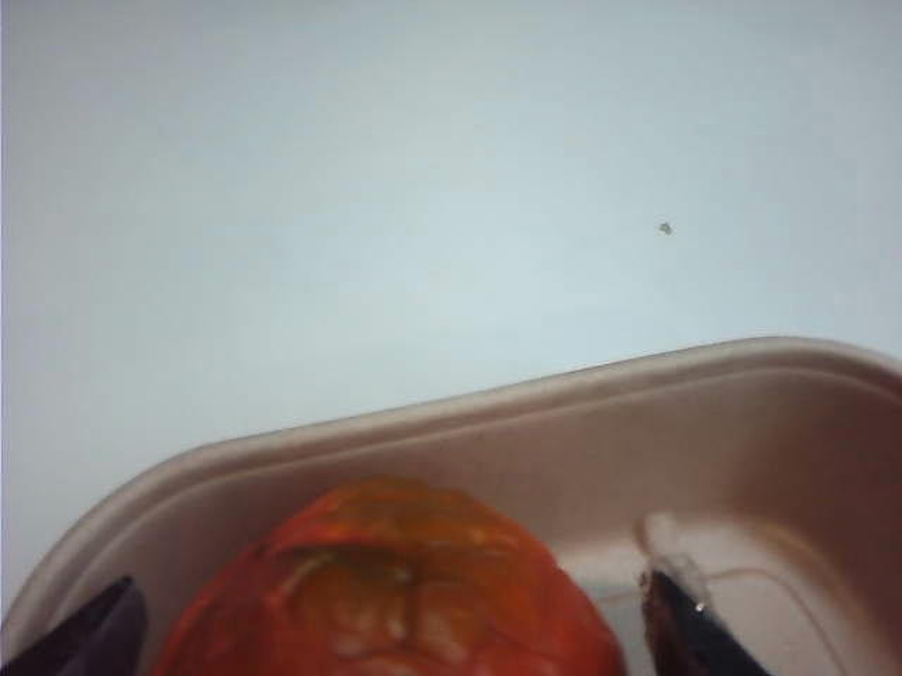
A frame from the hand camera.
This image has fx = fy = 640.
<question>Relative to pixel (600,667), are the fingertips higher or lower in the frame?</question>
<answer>Higher.</answer>
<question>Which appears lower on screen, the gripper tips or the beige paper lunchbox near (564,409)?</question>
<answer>The gripper tips.</answer>
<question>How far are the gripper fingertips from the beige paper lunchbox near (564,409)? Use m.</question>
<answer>Roughly 0.057 m.</answer>
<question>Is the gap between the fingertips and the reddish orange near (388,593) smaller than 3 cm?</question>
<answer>Yes.</answer>
